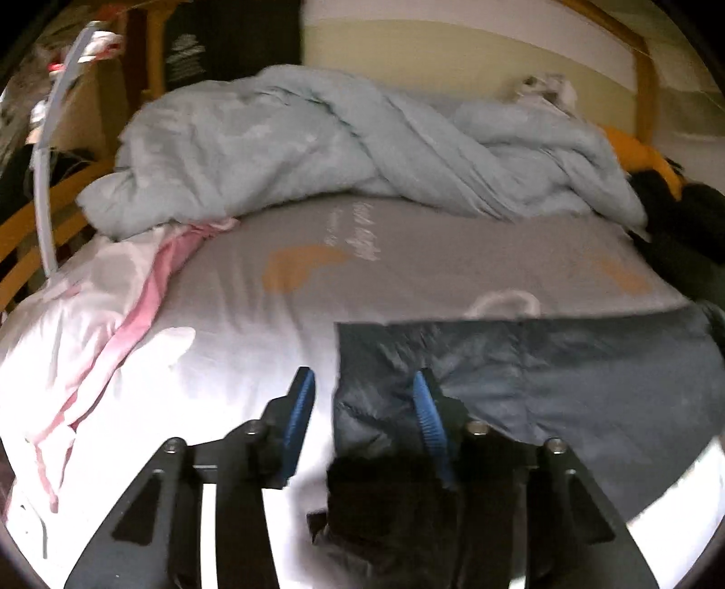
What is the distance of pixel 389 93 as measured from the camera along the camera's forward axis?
1.501 ft

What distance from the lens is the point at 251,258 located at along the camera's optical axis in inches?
16.28

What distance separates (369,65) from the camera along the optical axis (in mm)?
643

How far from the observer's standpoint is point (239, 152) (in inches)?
16.68

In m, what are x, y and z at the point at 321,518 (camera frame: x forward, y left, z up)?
(0.143, 0.025, -0.143)

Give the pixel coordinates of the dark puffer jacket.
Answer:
(543, 376)

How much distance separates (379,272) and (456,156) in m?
0.29

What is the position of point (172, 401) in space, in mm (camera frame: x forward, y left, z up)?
(211, 180, -95)

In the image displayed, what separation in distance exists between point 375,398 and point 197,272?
1.163 feet

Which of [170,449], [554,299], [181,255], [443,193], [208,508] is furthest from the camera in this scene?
[443,193]

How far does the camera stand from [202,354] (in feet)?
0.85

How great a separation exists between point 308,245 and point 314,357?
234 millimetres

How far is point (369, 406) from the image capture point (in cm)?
21.0

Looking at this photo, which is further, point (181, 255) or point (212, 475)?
point (181, 255)

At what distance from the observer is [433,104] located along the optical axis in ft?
1.64

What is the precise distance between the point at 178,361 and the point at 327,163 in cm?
44.2

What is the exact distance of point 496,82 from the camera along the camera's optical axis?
0.64m

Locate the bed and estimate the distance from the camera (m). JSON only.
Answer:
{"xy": [408, 267], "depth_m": 0.381}

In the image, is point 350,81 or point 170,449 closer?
point 170,449
